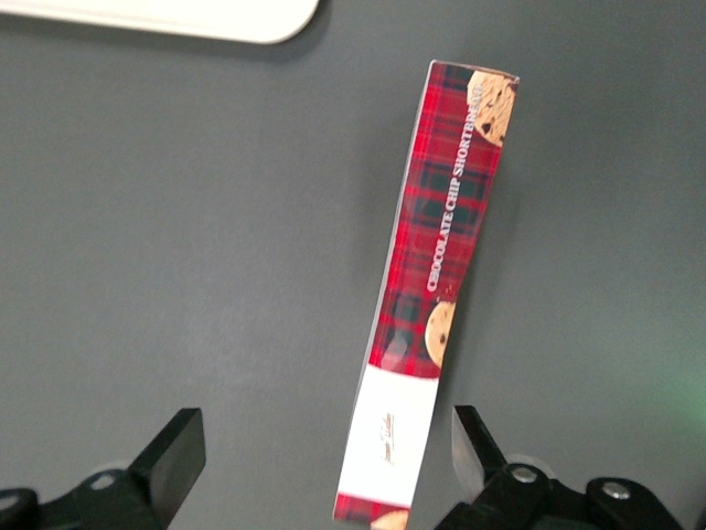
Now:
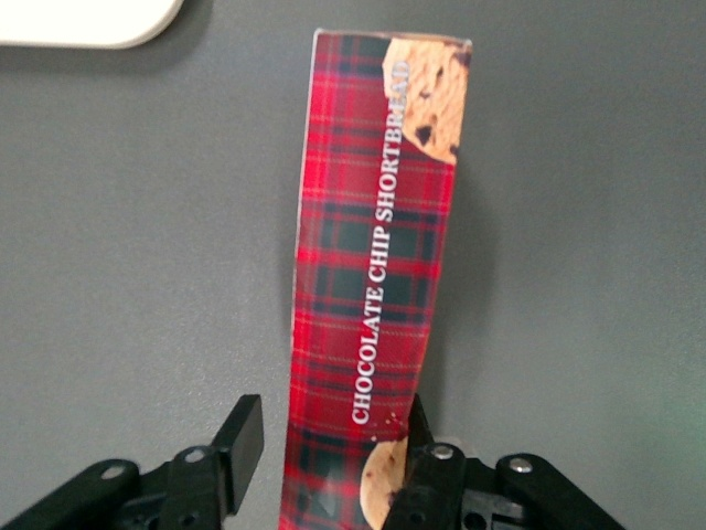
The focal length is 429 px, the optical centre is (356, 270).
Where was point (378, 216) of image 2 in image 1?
[455, 172]
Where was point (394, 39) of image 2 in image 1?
[476, 71]
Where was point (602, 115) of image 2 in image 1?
[598, 120]
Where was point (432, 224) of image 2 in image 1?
[485, 180]
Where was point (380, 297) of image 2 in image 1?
[450, 218]
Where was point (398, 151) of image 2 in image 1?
[470, 136]
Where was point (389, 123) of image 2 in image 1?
[468, 119]
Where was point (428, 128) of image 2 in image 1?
[489, 124]
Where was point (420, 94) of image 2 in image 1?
[487, 104]
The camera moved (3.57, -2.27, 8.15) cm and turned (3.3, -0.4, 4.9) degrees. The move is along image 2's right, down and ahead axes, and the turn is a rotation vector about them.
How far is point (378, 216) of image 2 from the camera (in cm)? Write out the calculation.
In image 1: (455, 172)
Lens distortion: small
Without the rotation = (455, 172) rotated by (-3.3, 0.4, -4.9) degrees = (449, 189)
Shift in x = 449 - 378 = 71 px
Pixels from centre = 449 - 356 = 93 px
Depth = (focal length × move right - pixels from centre × move ahead) / shift = (429 × 3.57 - 93 × 8.15) / 71 = (1531.53 - 757.95) / 71 = 773.58 / 71 = 10.9 cm
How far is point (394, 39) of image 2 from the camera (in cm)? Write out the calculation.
In image 1: (476, 71)
Lens distortion: small
Without the rotation = (476, 71) rotated by (-3.3, 0.4, -4.9) degrees = (460, 91)
Shift in x = 460 - 394 = 66 px
Pixels from centre = 460 - 356 = 104 px
Depth = (focal length × move right - pixels from centre × move ahead) / shift = (429 × 3.57 - 104 × 8.15) / 66 = (1531.53 - 847.6) / 66 = 683.93 / 66 = 10.4 cm
